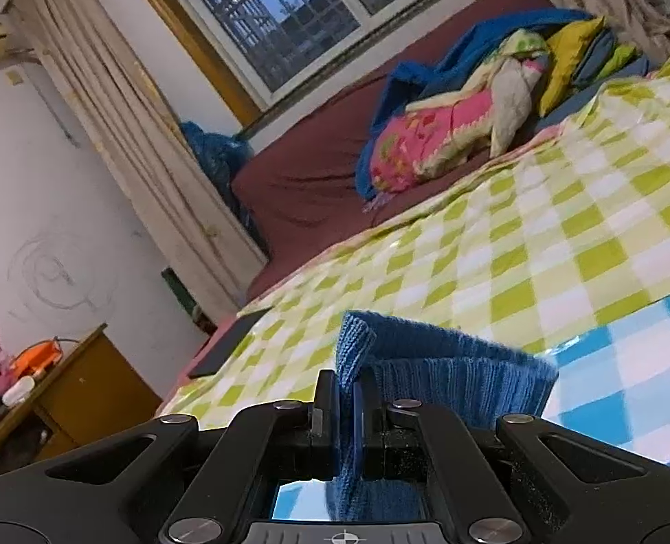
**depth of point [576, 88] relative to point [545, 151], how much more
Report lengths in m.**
0.47

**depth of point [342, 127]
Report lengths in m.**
2.00

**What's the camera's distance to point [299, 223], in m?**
2.25

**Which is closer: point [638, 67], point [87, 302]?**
point [638, 67]

